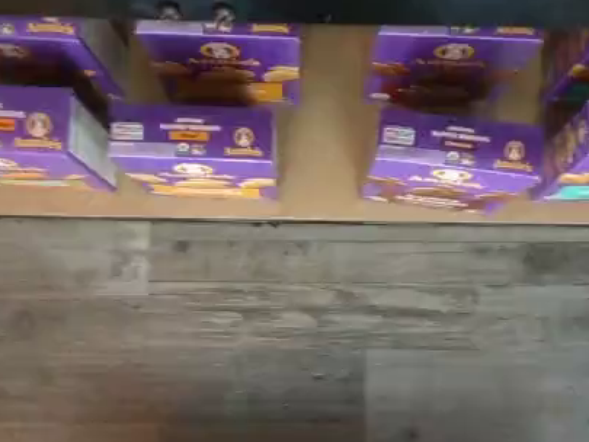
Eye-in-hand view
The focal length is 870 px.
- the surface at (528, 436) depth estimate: 96.5 cm
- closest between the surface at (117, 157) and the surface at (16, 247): the surface at (117, 157)
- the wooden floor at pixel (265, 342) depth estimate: 98.3 cm
